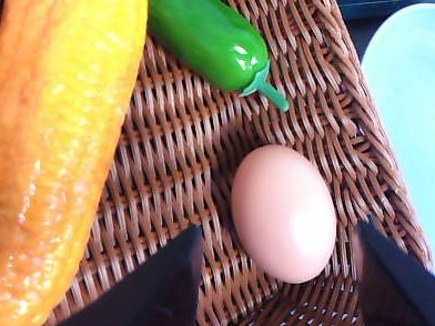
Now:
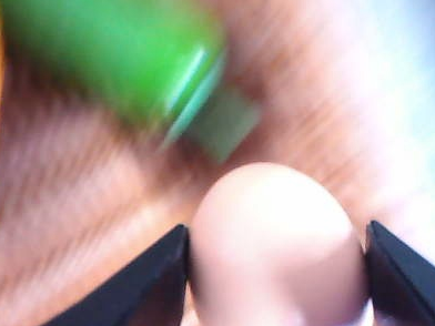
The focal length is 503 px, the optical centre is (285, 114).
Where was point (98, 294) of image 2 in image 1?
on the gripper
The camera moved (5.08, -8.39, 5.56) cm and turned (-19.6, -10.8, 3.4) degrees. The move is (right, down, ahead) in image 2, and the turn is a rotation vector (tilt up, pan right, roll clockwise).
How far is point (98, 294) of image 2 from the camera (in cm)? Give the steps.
Same point in image 1: it moves with the camera, so can't triangulate
Estimated depth ≈ 8.9 cm
